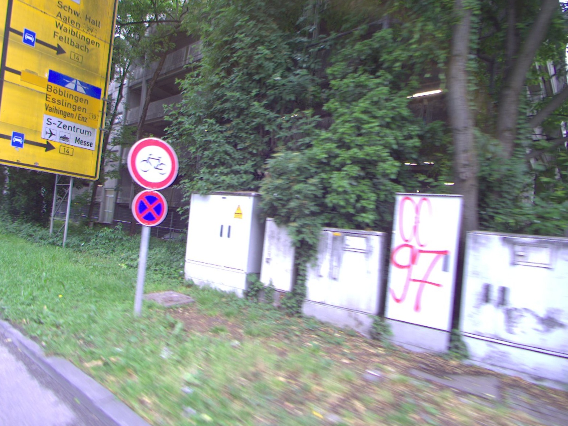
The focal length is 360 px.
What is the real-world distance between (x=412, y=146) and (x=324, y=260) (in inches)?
87.1

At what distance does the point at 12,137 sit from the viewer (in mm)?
8926

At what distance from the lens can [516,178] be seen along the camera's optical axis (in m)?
5.06

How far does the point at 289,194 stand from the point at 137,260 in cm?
397

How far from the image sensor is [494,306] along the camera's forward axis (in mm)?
4242

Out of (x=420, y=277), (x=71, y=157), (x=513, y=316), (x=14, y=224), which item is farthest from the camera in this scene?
(x=14, y=224)

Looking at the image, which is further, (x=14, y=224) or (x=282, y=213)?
(x=14, y=224)

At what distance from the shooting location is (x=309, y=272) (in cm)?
543

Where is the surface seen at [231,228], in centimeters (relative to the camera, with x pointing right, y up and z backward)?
(-93, -27, -629)

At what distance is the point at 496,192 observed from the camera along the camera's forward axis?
530 cm

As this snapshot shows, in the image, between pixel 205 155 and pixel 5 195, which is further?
pixel 5 195

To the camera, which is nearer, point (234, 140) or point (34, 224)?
point (234, 140)

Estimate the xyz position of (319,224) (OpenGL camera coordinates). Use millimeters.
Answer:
(526, -157, -5309)

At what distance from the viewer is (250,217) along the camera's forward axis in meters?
6.13

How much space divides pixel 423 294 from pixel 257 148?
389 centimetres

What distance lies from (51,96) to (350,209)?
9.01 m

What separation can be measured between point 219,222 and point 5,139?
21.4 feet

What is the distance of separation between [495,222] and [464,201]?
78cm

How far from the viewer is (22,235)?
35.8 feet

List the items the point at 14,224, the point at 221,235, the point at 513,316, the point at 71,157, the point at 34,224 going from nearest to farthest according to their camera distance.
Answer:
the point at 513,316 < the point at 221,235 < the point at 71,157 < the point at 14,224 < the point at 34,224

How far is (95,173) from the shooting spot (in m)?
10.4

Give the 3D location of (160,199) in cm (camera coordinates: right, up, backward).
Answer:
(-150, 16, -429)

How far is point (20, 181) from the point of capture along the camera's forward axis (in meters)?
13.1
